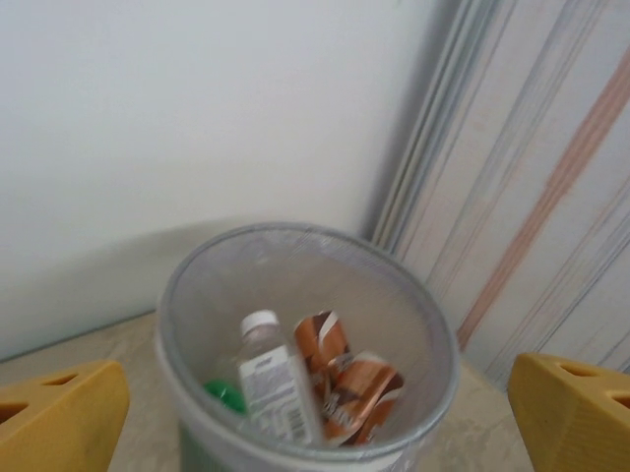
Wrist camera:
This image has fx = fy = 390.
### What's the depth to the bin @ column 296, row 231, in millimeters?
Around 444 mm.

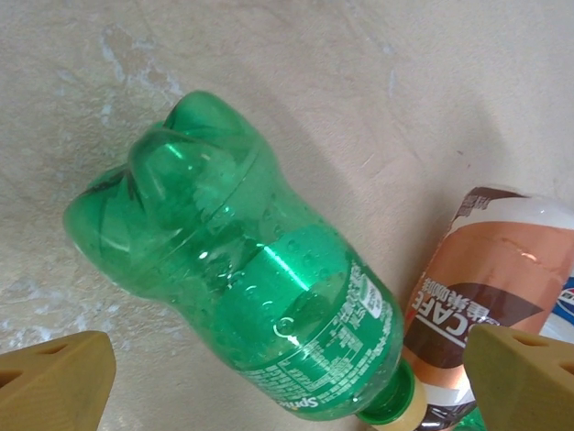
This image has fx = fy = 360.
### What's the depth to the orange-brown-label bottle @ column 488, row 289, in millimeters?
Around 161 mm.

